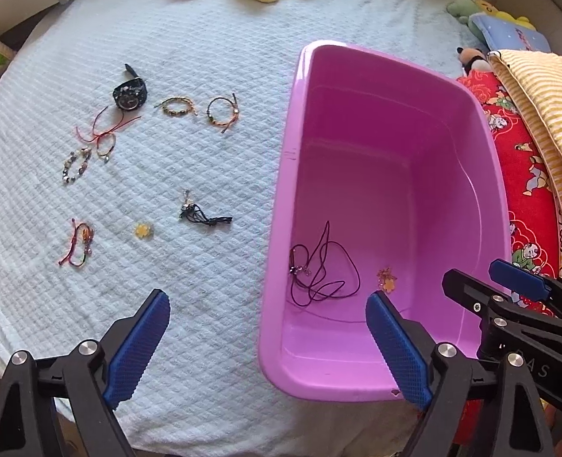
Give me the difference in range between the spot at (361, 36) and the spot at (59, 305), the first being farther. About 0.179 m.
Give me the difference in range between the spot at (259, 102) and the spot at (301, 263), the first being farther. About 0.058 m.
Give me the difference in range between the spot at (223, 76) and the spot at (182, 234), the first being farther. About 0.073 m.
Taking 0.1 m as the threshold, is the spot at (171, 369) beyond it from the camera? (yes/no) Yes.
